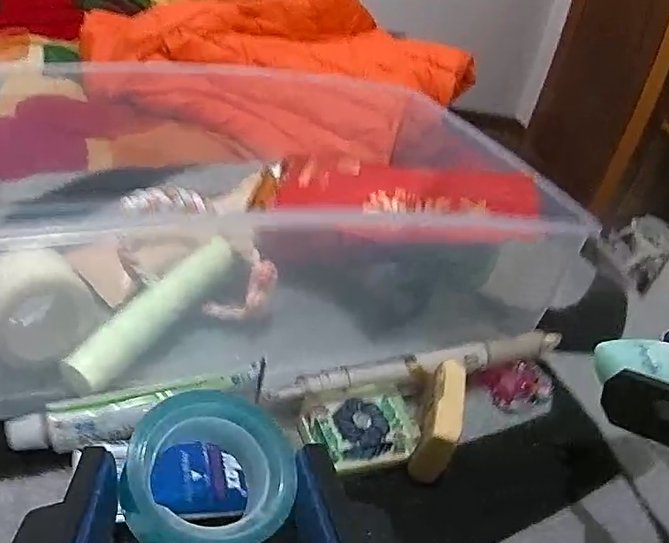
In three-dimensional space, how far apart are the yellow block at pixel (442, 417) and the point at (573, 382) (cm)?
Roughly 11.6 centimetres.
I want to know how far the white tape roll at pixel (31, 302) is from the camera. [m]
Roughly 0.123 metres.
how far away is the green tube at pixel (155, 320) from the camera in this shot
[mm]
Roughly 146 millimetres.
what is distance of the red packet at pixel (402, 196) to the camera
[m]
Roughly 0.246 metres.
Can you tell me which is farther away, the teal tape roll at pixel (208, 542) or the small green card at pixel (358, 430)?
The small green card.
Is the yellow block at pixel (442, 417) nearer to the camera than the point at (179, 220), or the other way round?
The point at (179, 220).
